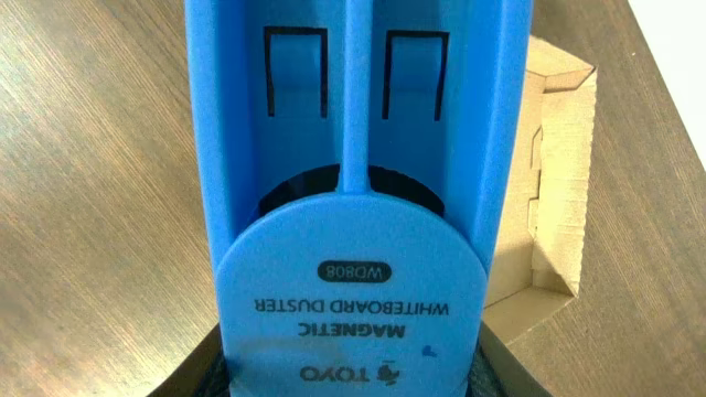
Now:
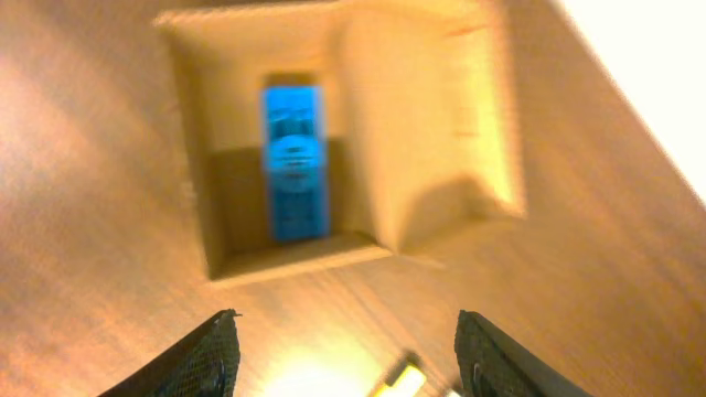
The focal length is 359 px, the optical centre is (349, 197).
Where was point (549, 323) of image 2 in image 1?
out of view
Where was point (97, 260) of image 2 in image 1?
[126, 275]
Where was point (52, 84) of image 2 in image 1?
[105, 76]
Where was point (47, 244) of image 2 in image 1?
[76, 250]
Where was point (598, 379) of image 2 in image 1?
out of view
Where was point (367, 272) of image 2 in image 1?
hidden
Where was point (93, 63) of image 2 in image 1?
[152, 58]
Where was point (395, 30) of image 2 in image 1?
hidden
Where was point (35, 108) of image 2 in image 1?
[83, 100]
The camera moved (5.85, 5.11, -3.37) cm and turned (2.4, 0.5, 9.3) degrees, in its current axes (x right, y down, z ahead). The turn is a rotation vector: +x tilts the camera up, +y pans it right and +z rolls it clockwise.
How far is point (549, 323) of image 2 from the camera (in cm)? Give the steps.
In image 1: out of view, so can't triangulate
Depth ≈ 42.7 cm
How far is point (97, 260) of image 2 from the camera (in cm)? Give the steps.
In image 1: (126, 275)
Lens distortion: small
Without the rotation = (126, 275) rotated by (-2.4, -0.5, -9.3) degrees = (136, 327)
Shift in y = 327 - 260 = 67 px
Pixels from centre = 327 - 197 = 130 px
Depth = (focal length · move down - pixels from centre · move ahead) / shift = (359 · 5.11 - 130 · (-3.37)) / 67 = (1834.49 - (-438.1)) / 67 = 2272.59 / 67 = 33.9 cm
